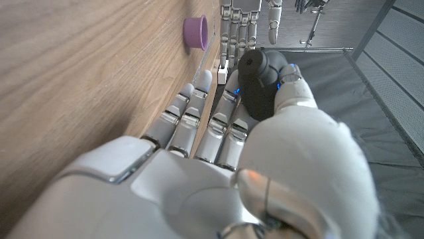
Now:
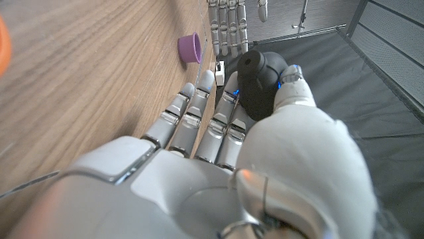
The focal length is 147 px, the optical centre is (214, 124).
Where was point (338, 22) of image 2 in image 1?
[345, 46]
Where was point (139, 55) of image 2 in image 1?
[136, 16]
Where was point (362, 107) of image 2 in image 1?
[358, 131]
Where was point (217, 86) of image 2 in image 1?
[218, 85]
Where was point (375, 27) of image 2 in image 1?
[379, 58]
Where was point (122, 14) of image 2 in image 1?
out of view
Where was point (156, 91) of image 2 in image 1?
[150, 64]
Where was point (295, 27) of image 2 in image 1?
[302, 43]
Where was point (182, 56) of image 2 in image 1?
[186, 38]
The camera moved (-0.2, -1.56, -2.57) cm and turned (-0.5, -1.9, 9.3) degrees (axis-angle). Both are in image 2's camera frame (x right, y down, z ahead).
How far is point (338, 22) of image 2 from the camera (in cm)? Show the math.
In image 1: (345, 46)
Lens distortion: small, but non-square pixels can throw off triangulation
Depth ≈ 166.1 cm
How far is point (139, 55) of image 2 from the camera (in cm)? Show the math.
In image 1: (136, 16)
Lens distortion: small, but non-square pixels can throw off triangulation
Depth ≈ 20.4 cm
